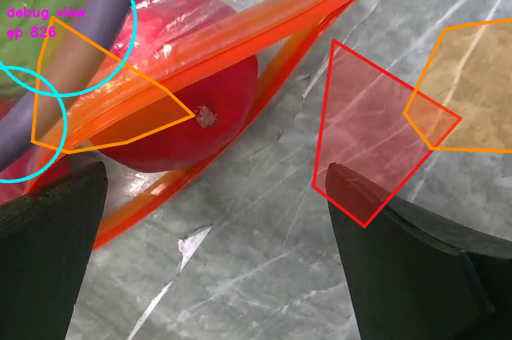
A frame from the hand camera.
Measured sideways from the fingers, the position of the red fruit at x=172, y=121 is 14 millimetres left.
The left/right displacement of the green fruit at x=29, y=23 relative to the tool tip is 80 millimetres left.
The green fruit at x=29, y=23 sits 163 millimetres from the camera.
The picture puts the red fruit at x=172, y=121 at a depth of 135 millimetres.
